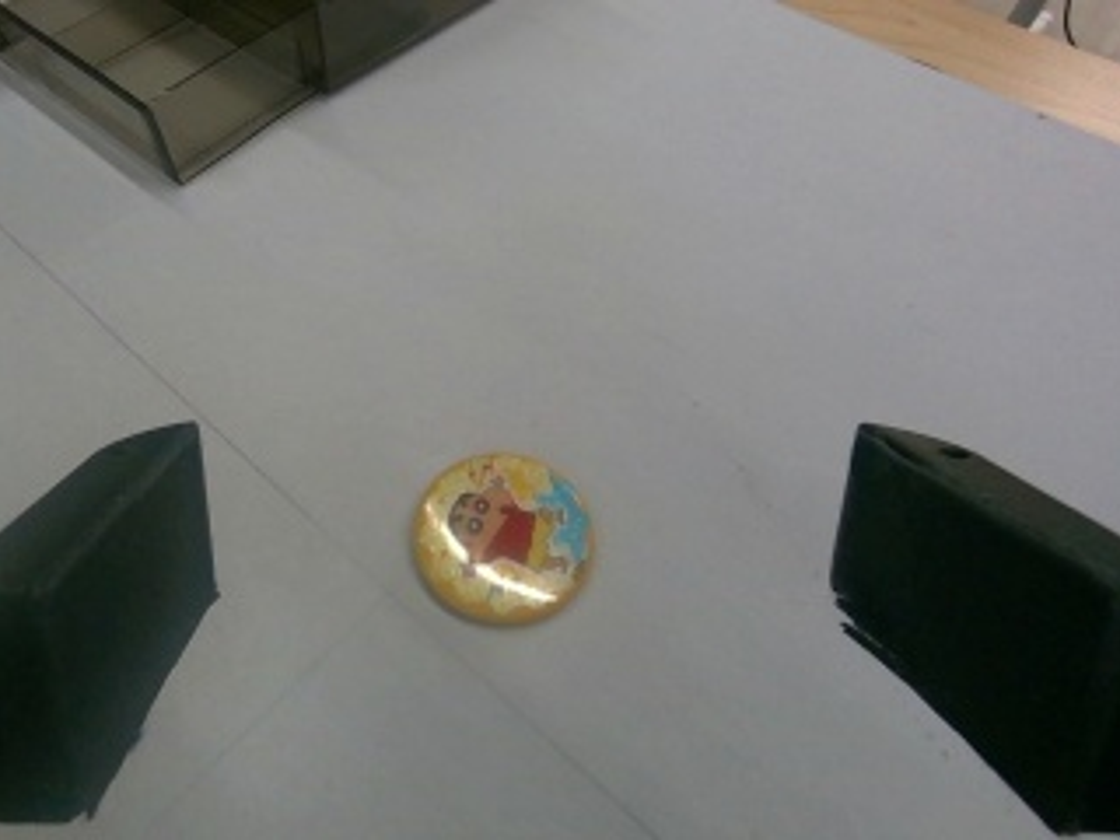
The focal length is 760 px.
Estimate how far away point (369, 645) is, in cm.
17.6
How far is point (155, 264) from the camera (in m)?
0.24
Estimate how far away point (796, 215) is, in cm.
25.2
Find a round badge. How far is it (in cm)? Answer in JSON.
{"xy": [502, 533], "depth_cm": 18.3}
